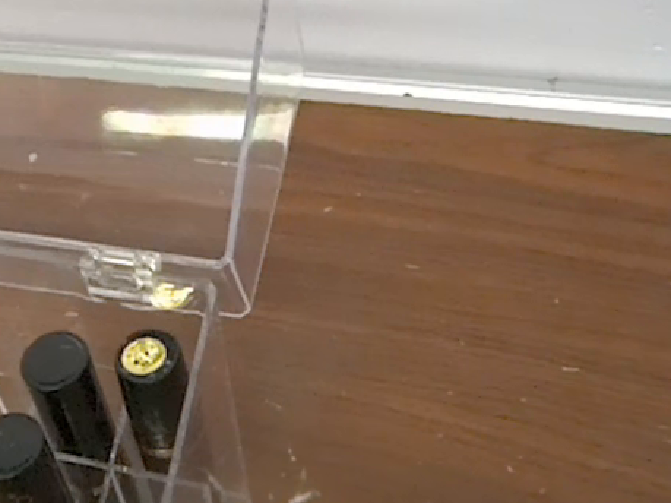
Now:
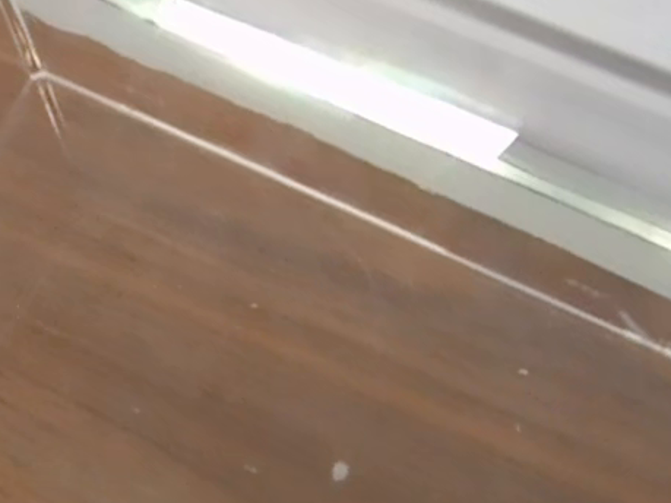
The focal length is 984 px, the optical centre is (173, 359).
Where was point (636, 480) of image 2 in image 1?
[289, 197]
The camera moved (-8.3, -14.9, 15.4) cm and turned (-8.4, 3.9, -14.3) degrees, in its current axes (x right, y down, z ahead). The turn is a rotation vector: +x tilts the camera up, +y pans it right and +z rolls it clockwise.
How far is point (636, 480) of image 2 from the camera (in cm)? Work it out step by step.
In image 1: (289, 197)
Lens distortion: small, but non-square pixels can throw off triangulation
Depth ≈ 27.1 cm
